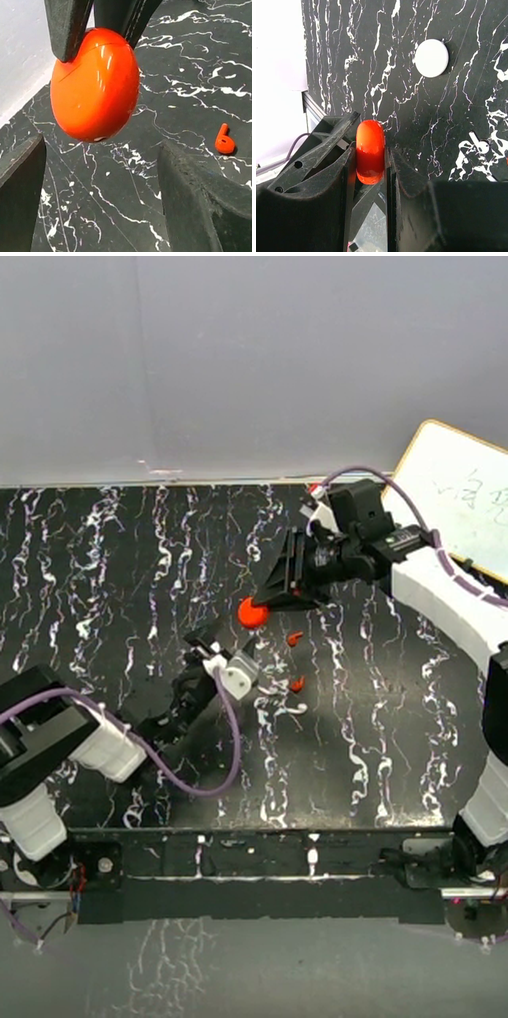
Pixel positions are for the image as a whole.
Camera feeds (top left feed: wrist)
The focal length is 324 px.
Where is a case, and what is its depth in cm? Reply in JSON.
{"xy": [94, 89], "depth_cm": 12.3}
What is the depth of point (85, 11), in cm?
12.5
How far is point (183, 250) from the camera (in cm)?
9.7
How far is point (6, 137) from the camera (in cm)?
53.8
